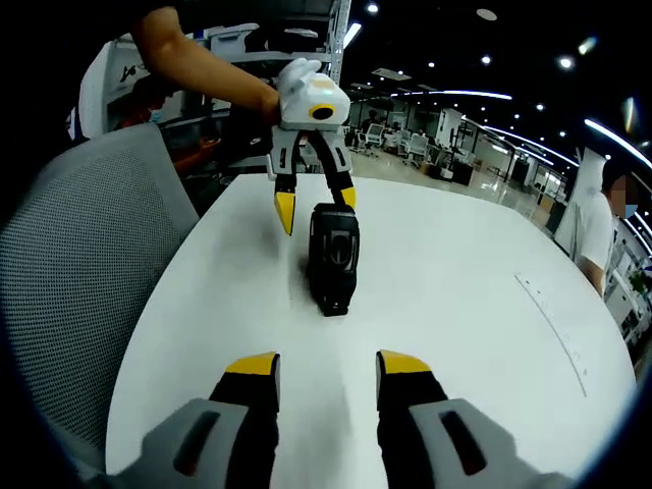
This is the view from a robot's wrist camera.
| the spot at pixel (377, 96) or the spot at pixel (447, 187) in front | The spot at pixel (447, 187) |
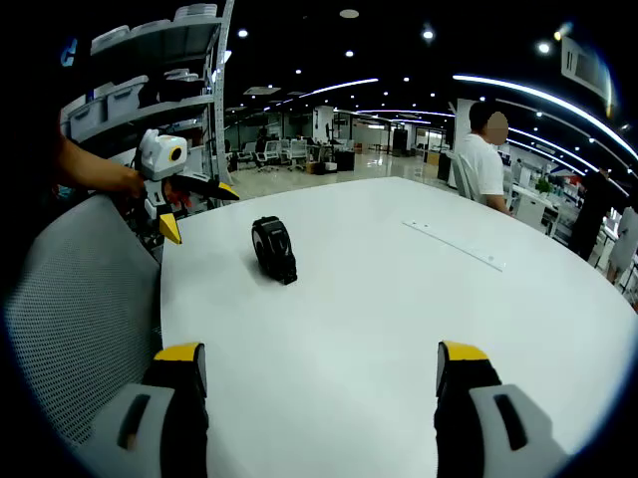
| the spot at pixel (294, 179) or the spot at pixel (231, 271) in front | The spot at pixel (231, 271) |
